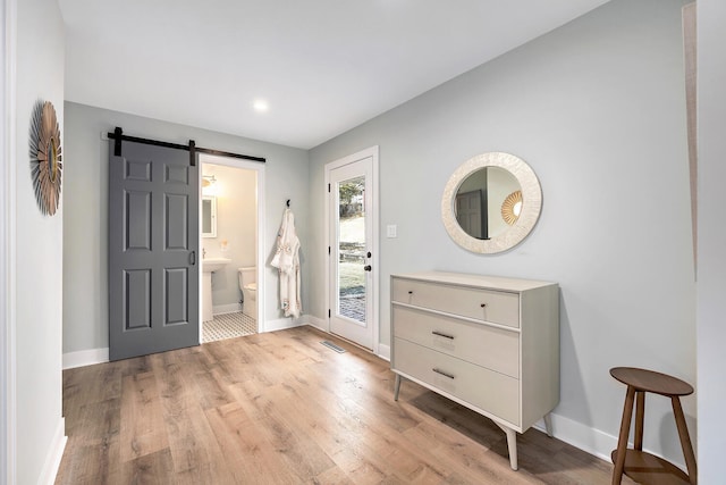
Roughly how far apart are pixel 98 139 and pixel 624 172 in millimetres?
4123

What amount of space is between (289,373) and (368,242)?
56.5 inches

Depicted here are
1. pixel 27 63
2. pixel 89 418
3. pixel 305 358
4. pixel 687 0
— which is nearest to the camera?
pixel 27 63

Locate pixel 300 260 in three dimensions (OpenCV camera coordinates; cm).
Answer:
(-84, 24, 421)

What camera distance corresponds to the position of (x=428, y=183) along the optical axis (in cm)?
265

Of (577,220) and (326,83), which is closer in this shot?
(577,220)

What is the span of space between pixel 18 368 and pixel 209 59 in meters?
2.03

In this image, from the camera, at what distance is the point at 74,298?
2.84 m

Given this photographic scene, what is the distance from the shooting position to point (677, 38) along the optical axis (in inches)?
57.6

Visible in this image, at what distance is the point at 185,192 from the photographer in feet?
11.1

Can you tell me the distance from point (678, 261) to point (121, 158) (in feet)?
13.8

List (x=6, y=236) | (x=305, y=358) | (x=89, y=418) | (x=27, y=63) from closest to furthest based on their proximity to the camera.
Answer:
(x=6, y=236) → (x=27, y=63) → (x=89, y=418) → (x=305, y=358)

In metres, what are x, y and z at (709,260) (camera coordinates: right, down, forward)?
(0.86, 0.05, 0.78)

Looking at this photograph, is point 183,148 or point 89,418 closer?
point 89,418

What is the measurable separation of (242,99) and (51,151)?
162 cm

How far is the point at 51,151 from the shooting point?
1470mm

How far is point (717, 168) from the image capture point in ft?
2.53

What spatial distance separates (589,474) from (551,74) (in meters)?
2.18

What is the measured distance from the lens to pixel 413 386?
99.0 inches

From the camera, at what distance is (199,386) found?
250cm

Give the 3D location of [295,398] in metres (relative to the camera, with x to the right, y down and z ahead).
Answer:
(-0.50, 1.14, 2.31)

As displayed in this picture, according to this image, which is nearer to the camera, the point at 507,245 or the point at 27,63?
the point at 27,63

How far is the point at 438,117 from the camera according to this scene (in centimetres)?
255
